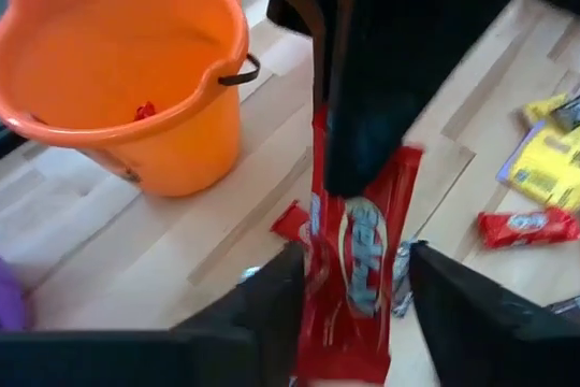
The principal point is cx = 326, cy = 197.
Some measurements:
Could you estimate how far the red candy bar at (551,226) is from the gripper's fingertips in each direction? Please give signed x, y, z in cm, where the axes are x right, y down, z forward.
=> 18.6, 0.7, 19.2
